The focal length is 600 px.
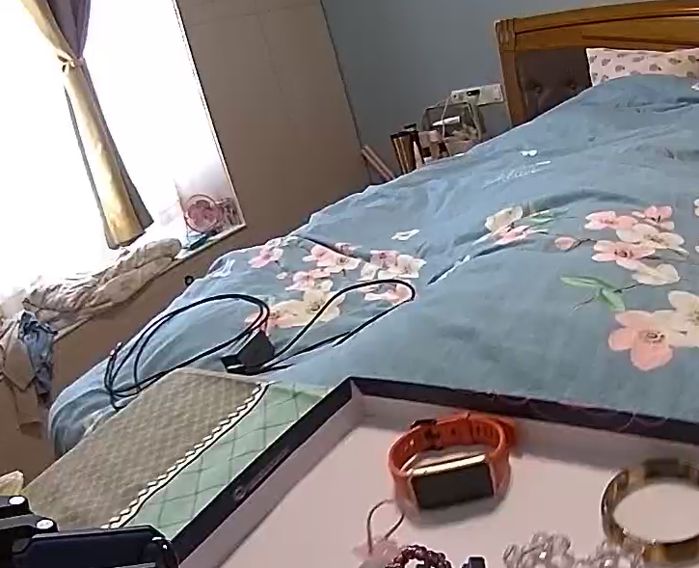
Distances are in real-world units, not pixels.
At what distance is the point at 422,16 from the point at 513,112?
0.678m

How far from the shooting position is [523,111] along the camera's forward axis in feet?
7.639

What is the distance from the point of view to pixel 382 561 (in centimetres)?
26.7

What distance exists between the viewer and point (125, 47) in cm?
250.5

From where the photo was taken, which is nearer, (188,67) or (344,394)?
(344,394)

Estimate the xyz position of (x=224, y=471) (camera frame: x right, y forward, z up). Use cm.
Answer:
(-9.0, 39.1, -12.5)

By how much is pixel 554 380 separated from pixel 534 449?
20.5cm

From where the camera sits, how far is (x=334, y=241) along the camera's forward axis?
1237 mm

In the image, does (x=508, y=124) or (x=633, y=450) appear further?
(x=508, y=124)

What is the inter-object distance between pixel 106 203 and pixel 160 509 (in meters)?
2.429

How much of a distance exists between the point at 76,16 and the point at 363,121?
1.572 metres

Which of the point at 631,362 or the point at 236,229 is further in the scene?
the point at 236,229

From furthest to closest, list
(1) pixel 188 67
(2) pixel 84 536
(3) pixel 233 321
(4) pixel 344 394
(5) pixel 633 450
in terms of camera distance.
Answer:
(1) pixel 188 67 > (3) pixel 233 321 > (4) pixel 344 394 > (5) pixel 633 450 > (2) pixel 84 536

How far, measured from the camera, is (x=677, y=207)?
776 mm

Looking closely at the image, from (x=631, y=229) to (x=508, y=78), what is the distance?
5.972 ft

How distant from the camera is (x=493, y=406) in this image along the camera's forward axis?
0.325m

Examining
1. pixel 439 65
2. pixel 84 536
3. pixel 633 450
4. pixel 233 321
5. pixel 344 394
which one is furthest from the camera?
pixel 439 65

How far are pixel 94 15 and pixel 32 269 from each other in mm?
1184

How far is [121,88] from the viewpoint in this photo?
2.515 meters

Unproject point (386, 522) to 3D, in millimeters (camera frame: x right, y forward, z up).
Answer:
(18, 293, -124)

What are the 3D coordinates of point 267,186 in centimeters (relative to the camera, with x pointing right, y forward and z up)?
(-38.6, 275.1, 46.5)

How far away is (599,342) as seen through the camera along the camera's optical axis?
0.499 m

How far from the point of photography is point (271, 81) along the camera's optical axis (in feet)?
8.972
